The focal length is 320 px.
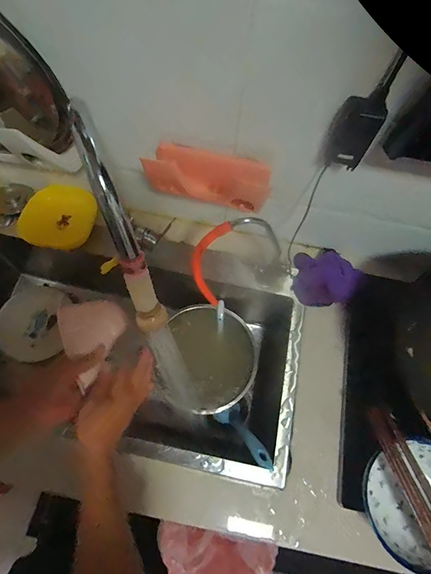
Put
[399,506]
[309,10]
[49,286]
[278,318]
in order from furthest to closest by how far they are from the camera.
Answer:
[49,286]
[278,318]
[399,506]
[309,10]

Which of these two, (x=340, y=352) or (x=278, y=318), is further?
(x=278, y=318)

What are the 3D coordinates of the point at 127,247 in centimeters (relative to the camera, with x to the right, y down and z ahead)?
(-9.4, -4.2, 33.8)

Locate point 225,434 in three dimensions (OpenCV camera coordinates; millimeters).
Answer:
(22, 326, 697)

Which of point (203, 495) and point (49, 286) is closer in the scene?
point (203, 495)

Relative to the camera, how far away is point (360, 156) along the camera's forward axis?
1.373 ft

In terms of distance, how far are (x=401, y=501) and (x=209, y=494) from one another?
0.302 metres

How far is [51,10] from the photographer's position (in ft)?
1.303

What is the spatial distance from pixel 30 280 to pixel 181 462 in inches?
23.55

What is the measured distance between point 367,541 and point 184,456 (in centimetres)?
30.1

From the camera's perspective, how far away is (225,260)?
26.31 inches

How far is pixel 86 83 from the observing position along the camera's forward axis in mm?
484

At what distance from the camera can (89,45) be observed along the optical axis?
43.6cm

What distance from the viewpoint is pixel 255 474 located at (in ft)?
1.696

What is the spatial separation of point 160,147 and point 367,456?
60.0 centimetres

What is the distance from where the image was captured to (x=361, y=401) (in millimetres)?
549

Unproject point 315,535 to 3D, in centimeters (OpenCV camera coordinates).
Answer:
(15.8, 39.3, 49.8)

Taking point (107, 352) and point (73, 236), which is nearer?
point (107, 352)

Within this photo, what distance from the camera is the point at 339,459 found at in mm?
527

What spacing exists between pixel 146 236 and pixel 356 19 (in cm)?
42.3

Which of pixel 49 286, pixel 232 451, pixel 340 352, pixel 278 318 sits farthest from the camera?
pixel 49 286

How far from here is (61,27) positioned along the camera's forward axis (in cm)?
41.6

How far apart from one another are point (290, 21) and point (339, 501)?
0.665 m
